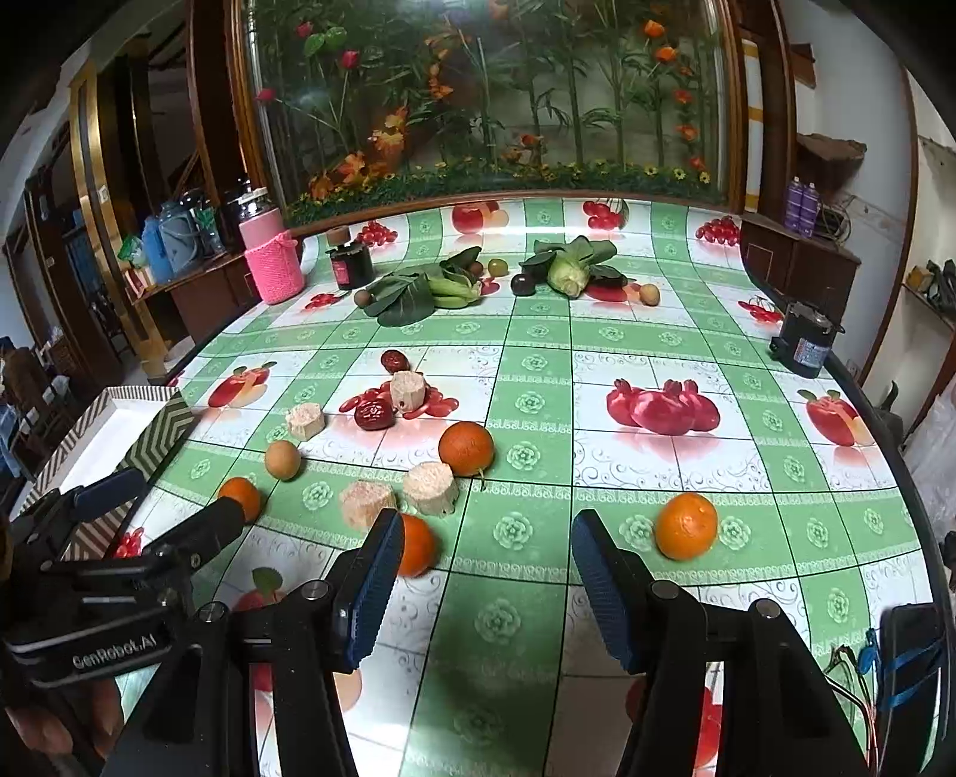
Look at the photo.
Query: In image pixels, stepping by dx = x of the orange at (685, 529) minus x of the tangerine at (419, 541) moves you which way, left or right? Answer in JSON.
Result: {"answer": "right"}
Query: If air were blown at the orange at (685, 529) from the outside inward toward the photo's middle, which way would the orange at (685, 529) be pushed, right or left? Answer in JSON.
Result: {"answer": "left"}
